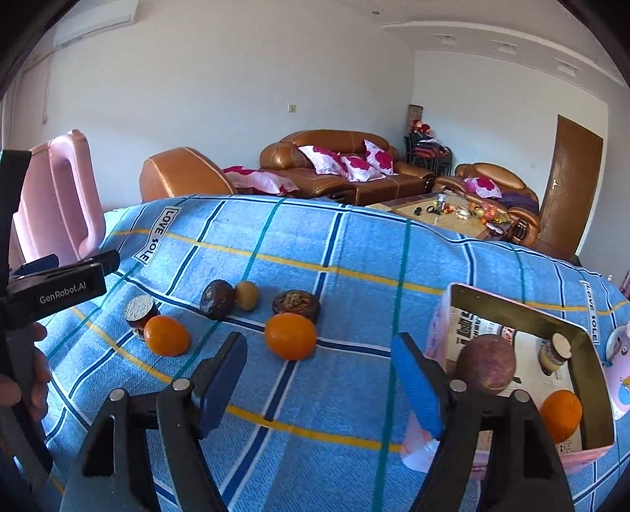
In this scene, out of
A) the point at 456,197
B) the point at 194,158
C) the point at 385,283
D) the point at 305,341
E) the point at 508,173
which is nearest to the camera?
the point at 305,341

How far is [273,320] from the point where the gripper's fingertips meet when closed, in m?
0.058

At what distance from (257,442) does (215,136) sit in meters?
2.379

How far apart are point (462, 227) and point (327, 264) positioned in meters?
1.406

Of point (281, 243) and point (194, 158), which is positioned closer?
point (281, 243)

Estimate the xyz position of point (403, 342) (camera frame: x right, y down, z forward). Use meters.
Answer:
(0.038, 0.032, 0.100)

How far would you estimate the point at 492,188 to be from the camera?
95.08 inches

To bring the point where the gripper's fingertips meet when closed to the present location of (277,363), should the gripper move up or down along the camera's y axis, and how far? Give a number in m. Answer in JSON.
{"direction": "down", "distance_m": 0.034}

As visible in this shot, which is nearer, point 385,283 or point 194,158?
point 385,283

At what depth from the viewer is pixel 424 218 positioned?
134.3 centimetres

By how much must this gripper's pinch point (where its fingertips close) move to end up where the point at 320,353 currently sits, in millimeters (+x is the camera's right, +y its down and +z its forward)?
(1, 28, 56)

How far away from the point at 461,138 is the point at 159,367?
14.380 feet

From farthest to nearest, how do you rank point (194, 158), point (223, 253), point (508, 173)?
point (508, 173), point (194, 158), point (223, 253)

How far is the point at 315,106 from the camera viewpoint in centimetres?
235.4

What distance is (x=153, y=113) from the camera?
135.1 centimetres

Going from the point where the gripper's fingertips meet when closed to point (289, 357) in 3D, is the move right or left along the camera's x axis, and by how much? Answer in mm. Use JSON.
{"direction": "left", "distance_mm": 21}

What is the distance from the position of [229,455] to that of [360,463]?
7.9cm

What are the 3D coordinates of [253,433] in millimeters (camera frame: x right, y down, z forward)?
(-41, 103, 125)

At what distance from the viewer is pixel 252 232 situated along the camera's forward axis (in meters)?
0.271

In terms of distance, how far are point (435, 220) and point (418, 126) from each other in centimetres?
283.1

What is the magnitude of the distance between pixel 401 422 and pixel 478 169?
382.8cm

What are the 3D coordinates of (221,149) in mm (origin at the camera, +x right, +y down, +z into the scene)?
(-914, -1157, 1956)

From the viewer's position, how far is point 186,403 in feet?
0.202

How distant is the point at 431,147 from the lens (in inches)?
118.91

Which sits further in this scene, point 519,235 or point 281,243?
point 519,235

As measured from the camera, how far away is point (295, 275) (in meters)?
0.245

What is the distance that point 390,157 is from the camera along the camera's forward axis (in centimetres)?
279.9
